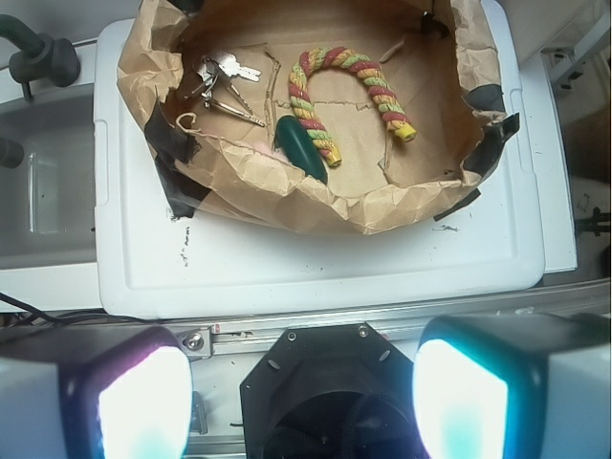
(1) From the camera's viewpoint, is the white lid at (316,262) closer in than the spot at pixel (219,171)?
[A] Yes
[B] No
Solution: B
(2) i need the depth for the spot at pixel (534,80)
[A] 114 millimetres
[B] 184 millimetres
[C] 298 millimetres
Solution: C
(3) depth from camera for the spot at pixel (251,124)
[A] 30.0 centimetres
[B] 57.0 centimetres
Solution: A
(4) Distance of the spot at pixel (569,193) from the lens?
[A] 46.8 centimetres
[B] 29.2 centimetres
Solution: B
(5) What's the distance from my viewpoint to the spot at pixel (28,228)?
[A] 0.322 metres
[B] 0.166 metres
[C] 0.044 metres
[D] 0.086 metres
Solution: A
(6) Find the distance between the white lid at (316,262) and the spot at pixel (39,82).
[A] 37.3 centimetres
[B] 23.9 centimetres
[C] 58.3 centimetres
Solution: A
